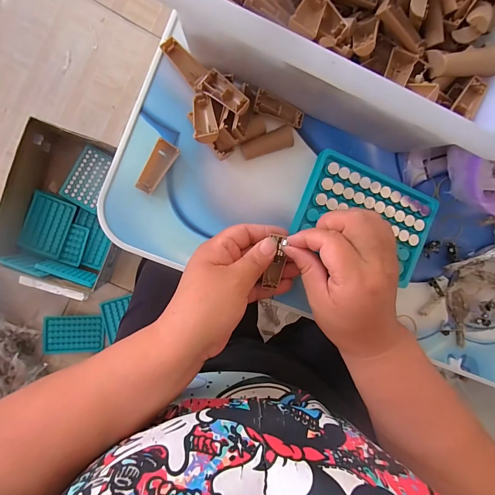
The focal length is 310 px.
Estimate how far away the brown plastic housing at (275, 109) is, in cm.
29.6
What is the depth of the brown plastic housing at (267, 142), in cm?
30.1
